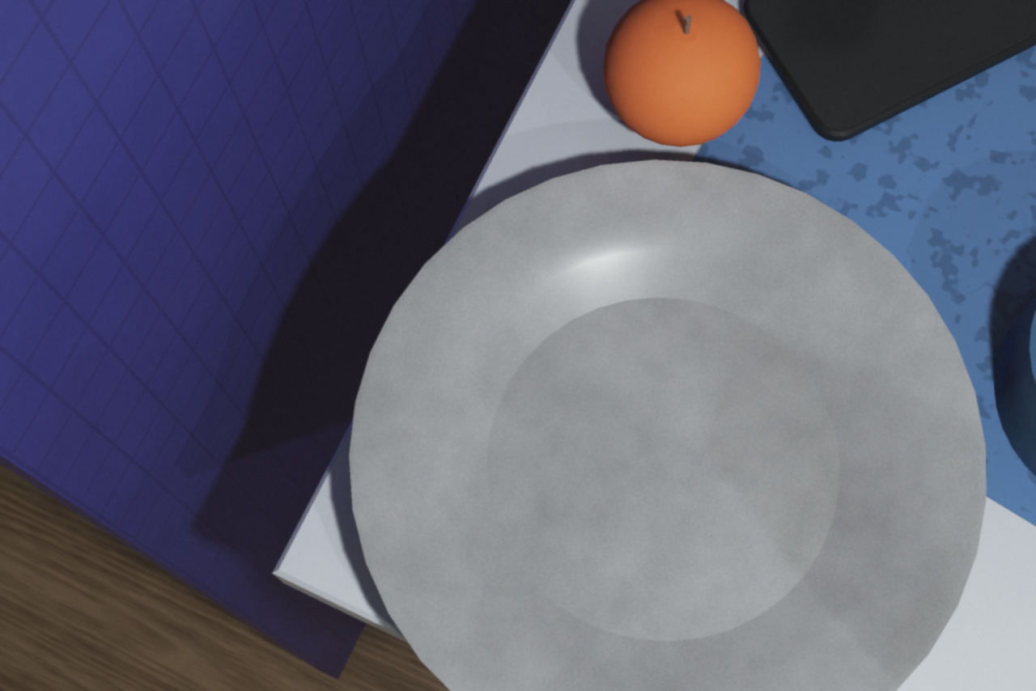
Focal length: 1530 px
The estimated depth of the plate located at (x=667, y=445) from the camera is 582 mm.
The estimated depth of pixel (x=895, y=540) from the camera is 560 mm.
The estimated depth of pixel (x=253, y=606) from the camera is 884 mm.
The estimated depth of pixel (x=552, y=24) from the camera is 979 mm.
